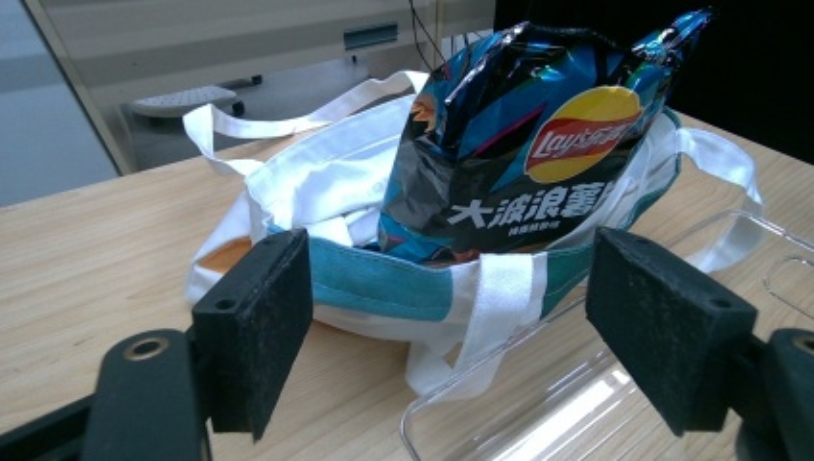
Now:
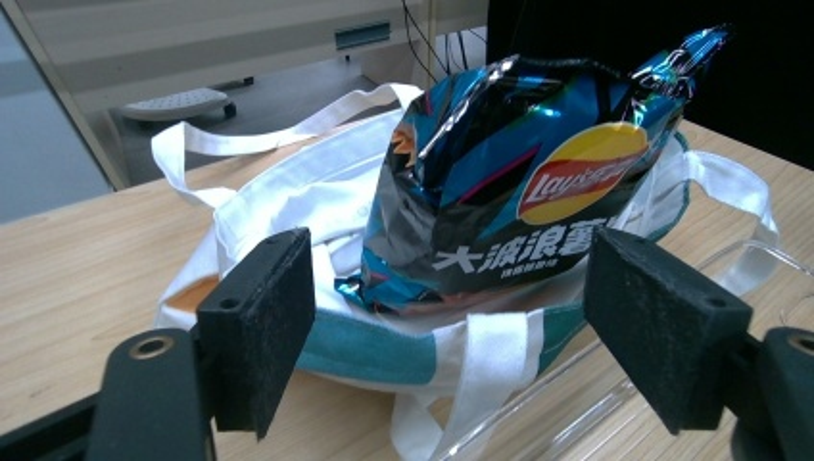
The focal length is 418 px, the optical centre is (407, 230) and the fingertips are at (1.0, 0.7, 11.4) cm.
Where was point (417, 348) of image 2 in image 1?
[436, 282]
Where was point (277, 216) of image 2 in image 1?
[300, 187]
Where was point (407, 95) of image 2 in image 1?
[421, 81]
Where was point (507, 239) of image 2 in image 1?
[515, 195]
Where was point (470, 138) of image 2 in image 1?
[485, 98]
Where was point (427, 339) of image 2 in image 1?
[444, 273]
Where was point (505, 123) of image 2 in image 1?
[516, 84]
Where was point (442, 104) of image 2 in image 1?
[462, 66]
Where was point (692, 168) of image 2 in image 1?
[683, 142]
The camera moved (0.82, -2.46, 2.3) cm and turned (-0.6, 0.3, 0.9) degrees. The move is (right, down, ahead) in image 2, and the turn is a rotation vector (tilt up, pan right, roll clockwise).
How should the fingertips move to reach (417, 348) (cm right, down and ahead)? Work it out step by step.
In image 1: (436, 282)
Lens distortion: small
Corrected for the turn = (436, 282) rotated by (0.6, -0.3, -0.9) degrees = (435, 277)
Parallax in y = 277 - 348 = -71 px
Pixels from centre = 277 - 230 = 47 px
Depth = (focal length * move down - pixels from centre * move ahead) / parallax = (418 * (-2.46) - 47 * 2.3) / (-71) = (-1028.28 - 108.1) / (-71) = -1136.38 / (-71) = 16.0 cm
Right of the camera = (x - centre x) * depth / focal length = (417 - 407) * 16.0 / 418 = 0.4 cm
Down from the camera = (y - centre y) * depth / focal length = (348 - 230) * 16.0 / 418 = 4.5 cm
Offset = (right, down, depth) - fingertips = (0.4, 4.5, 16.0) - (1.0, 0.7, 11.4) = (-0.6, 3.8, 4.6) cm
Between the fingers? no
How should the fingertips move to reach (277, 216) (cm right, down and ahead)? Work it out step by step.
In image 1: (300, 187)
Lens distortion: small
Corrected for the turn = (300, 187) rotated by (0.6, -0.3, -0.9) degrees = (297, 184)
Parallax in y = 184 - 216 = -32 px
Pixels from centre = 184 - 230 = -46 px
Depth = (focal length * move down - pixels from centre * move ahead) / parallax = (418 * (-2.46) - (-46) * 2.3) / (-32) = (-1028.28 - (-105.8)) / (-32) = -922.48 / (-32) = 28.8 cm
Right of the camera = (x - centre x) * depth / focal length = (277 - 407) * 28.8 / 418 = -9.0 cm
Down from the camera = (y - centre y) * depth / focal length = (216 - 230) * 28.8 / 418 = -1.0 cm
Offset = (right, down, depth) - fingertips = (-9.0, -1.0, 28.8) - (1.0, 0.7, 11.4) = (-10.0, -1.7, 17.4) cm
Between the fingers? no
